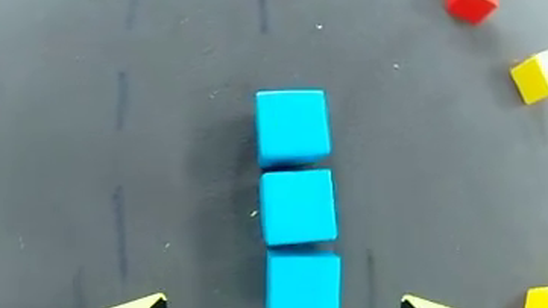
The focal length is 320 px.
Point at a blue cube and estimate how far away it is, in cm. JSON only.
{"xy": [290, 117], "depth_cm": 13.8}
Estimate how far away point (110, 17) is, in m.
0.165
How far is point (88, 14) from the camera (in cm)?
16.4
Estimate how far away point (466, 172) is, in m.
0.176
